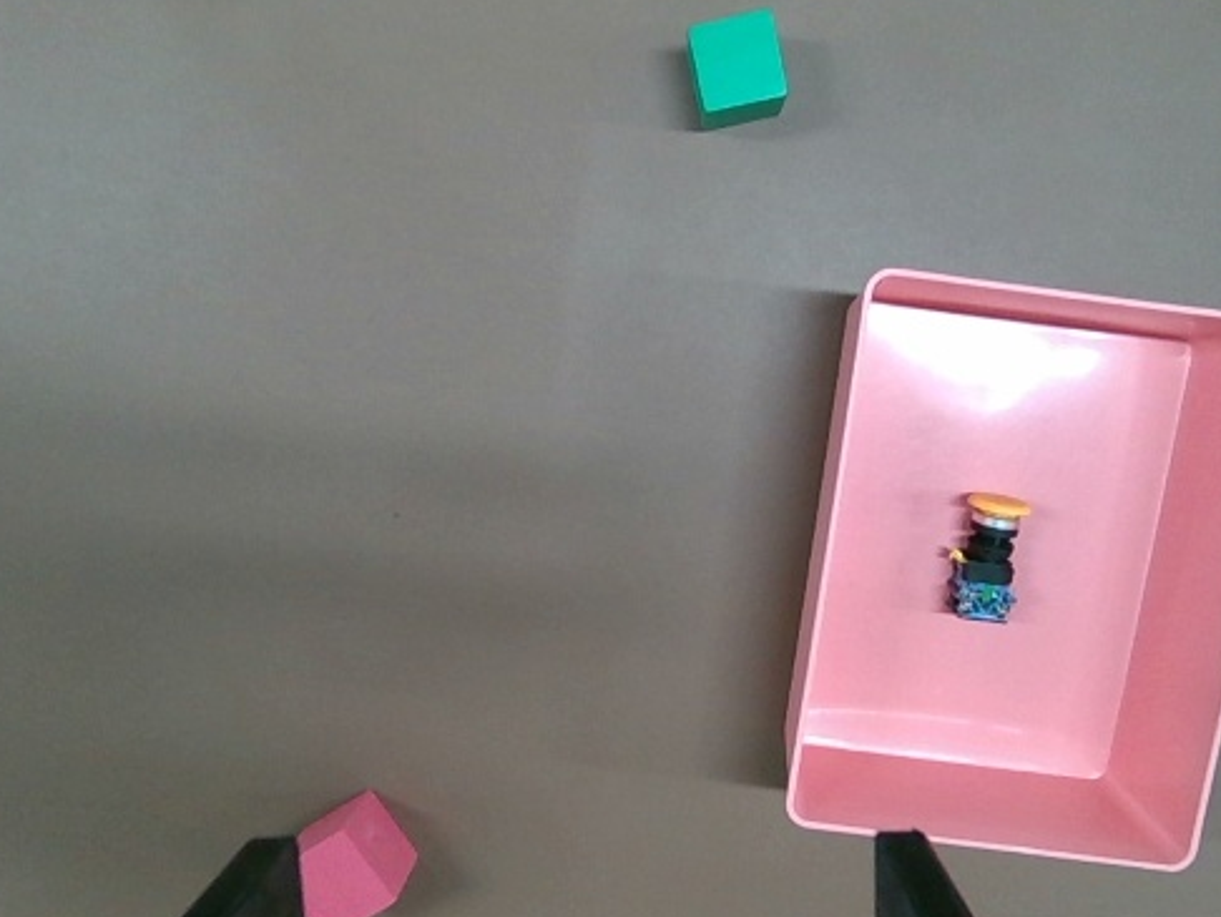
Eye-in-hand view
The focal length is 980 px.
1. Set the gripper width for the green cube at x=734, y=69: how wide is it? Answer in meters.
Maybe 0.053 meters.
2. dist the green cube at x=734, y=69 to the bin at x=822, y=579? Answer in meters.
I get 0.295 meters.
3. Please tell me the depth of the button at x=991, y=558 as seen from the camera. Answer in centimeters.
It's 61.2 centimeters away.
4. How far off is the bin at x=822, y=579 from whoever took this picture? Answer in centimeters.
The camera is 55.8 centimeters from the bin at x=822, y=579.
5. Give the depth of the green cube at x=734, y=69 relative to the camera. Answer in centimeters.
Maybe 55.1 centimeters.
